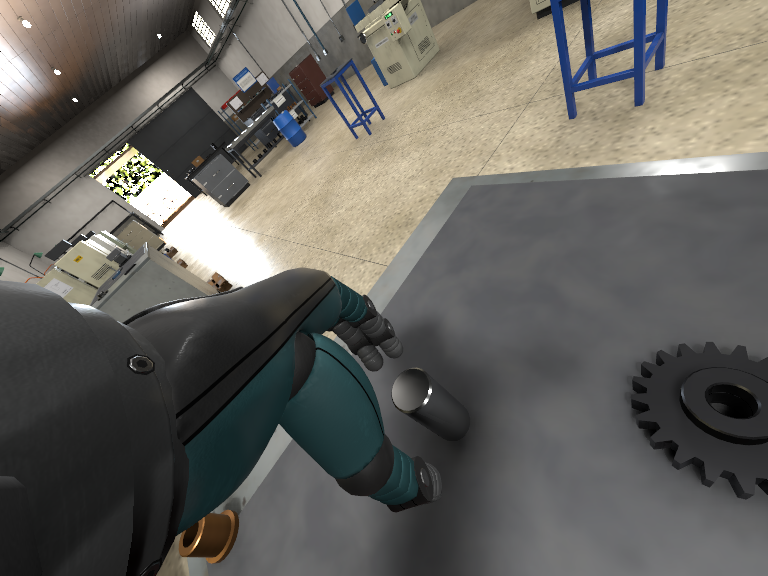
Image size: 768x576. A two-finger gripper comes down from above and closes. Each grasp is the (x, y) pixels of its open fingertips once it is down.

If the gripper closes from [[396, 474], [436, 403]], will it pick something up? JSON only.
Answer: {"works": false, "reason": "finger_hits_object"}

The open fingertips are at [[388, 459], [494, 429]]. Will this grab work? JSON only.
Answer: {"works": false, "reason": "slips"}

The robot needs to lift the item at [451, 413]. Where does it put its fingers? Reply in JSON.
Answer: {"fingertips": [[410, 437], [451, 374]]}

